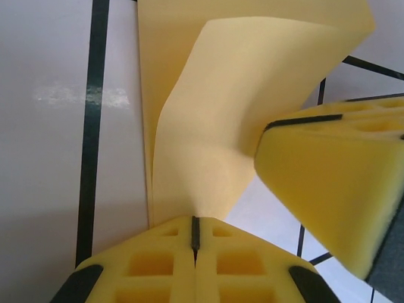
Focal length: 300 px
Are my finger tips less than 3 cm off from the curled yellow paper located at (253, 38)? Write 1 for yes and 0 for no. 0
